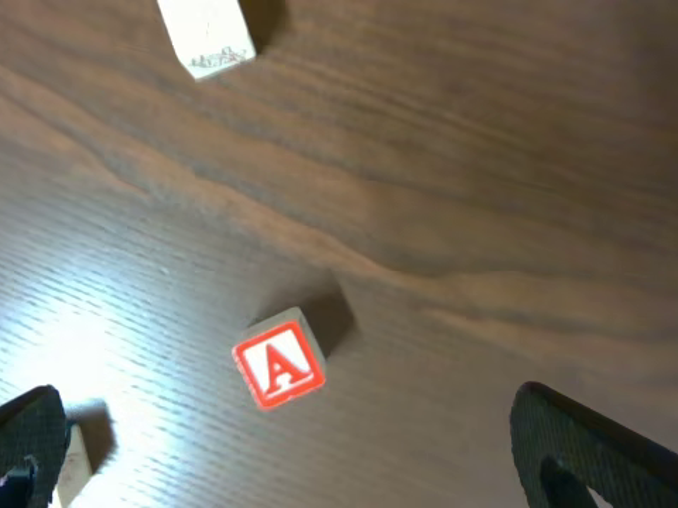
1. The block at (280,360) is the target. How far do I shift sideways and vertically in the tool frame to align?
Shift 0.1 centimeters to the left and 4.8 centimeters down.
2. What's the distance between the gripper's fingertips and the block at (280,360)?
My estimate: 9.4 centimeters.
